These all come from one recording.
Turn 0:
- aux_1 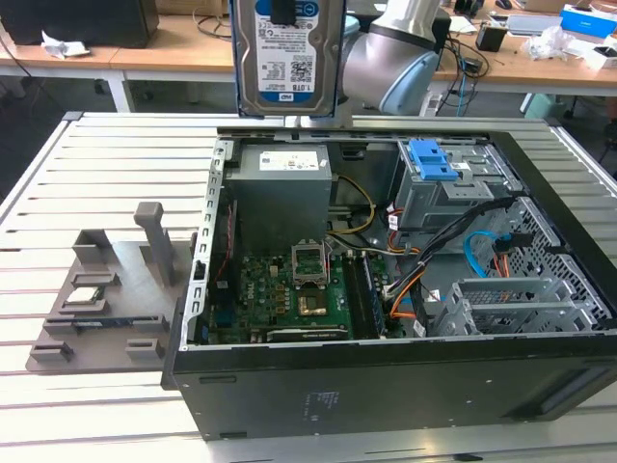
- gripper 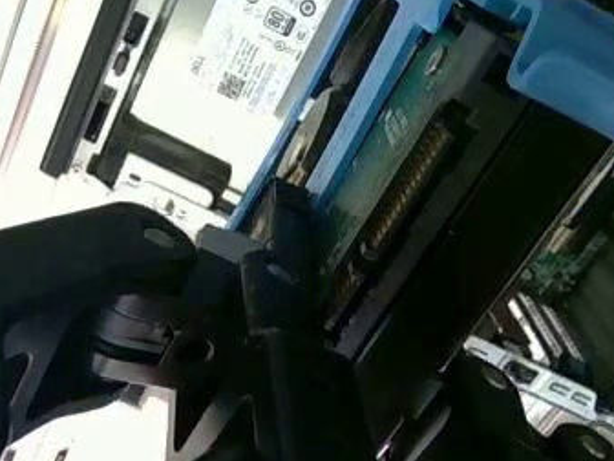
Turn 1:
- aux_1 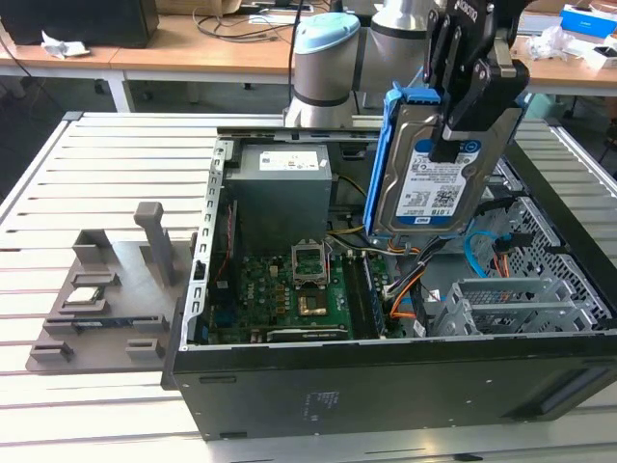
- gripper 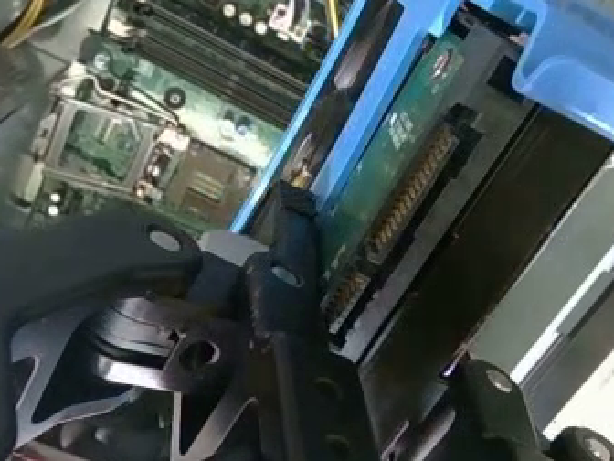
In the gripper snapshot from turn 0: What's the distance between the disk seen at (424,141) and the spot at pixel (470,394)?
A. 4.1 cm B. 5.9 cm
A.
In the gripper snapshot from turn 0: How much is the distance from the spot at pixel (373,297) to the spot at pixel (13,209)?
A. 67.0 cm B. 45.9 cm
B.
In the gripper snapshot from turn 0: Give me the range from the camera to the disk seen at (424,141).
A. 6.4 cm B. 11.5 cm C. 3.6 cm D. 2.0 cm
B.
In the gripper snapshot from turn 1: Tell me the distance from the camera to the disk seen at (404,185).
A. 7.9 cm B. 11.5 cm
B.
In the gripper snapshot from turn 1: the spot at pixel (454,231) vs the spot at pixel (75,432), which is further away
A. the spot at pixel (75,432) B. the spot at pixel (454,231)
A.
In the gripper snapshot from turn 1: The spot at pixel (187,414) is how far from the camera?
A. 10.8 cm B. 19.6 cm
A.
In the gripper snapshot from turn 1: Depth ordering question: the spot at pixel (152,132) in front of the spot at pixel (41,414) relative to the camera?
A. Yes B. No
B.
